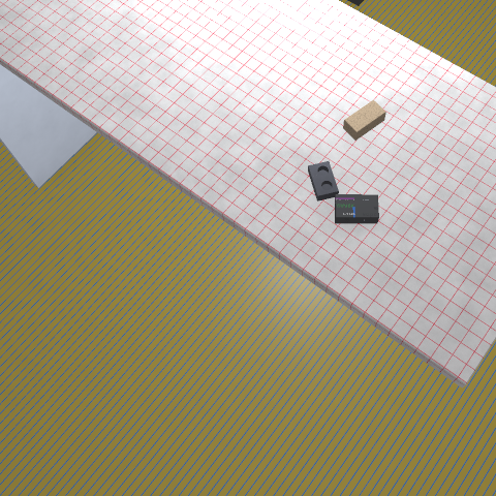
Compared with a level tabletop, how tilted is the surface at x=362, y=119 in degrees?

1

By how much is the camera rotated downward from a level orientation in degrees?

66

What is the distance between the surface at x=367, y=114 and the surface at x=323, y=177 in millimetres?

155

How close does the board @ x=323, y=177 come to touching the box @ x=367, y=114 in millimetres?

76

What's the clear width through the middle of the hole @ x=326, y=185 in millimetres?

20

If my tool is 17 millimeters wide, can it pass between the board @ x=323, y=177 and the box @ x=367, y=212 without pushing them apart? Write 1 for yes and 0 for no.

0

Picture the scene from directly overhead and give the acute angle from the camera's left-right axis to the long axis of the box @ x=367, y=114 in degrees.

37

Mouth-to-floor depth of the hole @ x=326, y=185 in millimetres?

12

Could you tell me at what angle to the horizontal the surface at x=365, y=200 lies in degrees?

0

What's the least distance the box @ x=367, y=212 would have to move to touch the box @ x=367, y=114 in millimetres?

129

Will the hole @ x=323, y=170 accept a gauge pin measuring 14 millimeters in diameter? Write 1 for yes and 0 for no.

1

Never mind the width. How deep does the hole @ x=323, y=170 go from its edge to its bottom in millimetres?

14

